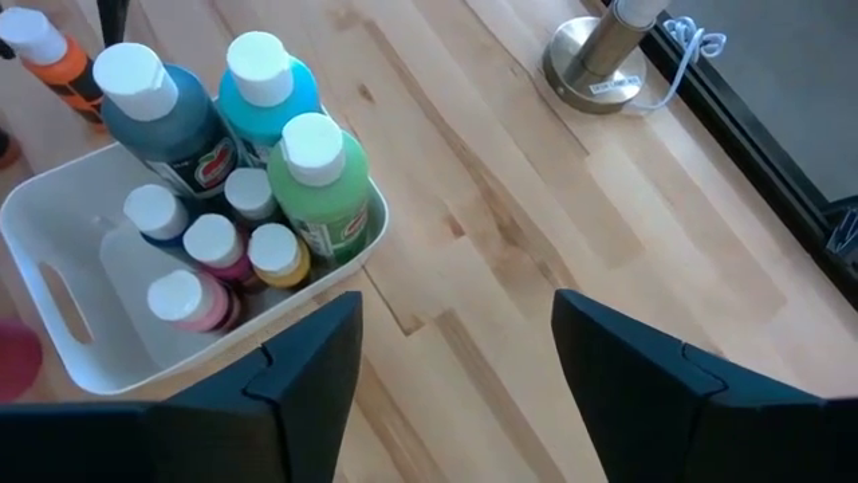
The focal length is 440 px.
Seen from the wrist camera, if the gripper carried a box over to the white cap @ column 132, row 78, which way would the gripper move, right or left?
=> left
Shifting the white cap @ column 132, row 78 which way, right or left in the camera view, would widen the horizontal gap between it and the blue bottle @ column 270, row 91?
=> left
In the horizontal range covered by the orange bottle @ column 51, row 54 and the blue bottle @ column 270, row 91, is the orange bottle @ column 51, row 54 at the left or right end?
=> left
